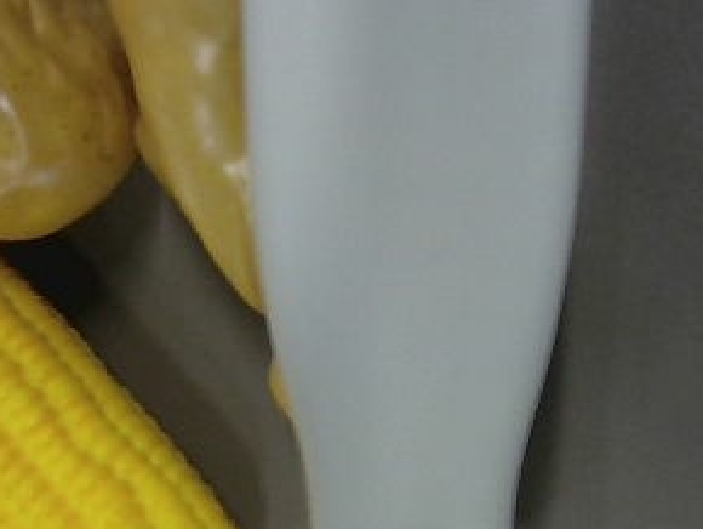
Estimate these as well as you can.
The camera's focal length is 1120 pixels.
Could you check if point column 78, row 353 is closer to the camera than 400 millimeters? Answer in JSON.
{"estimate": true}
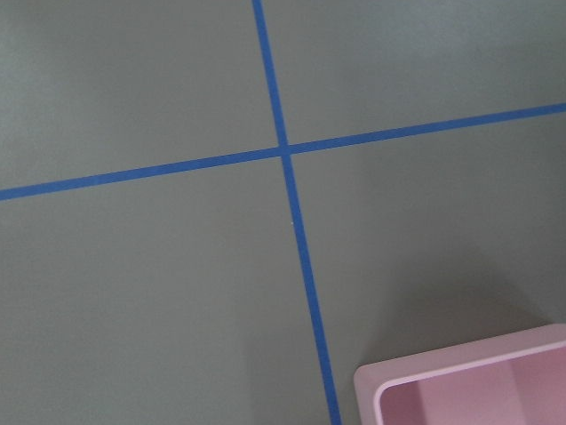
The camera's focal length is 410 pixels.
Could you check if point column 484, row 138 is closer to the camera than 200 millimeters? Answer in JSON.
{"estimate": false}
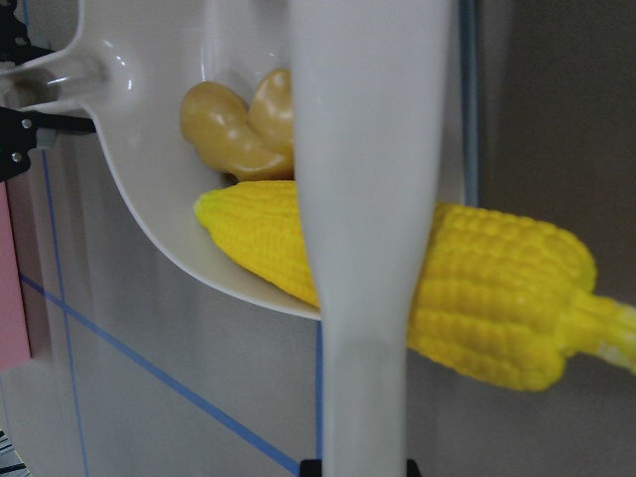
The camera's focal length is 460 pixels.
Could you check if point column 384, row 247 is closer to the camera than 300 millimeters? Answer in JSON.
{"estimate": true}
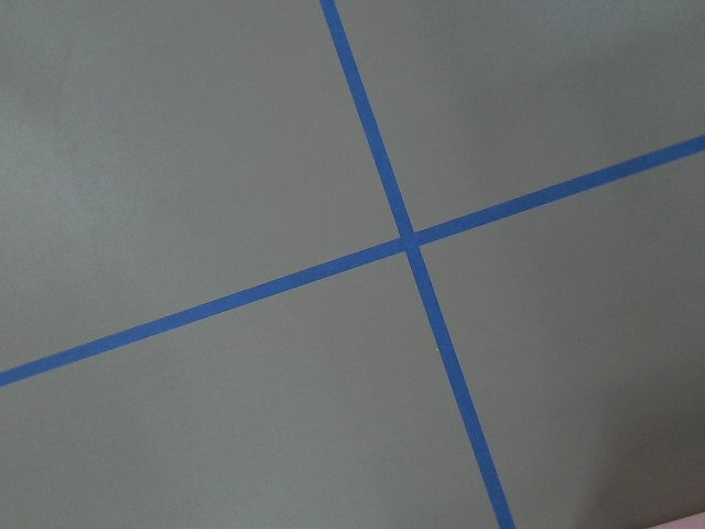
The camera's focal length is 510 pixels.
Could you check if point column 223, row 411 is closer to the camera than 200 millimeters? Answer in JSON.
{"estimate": false}
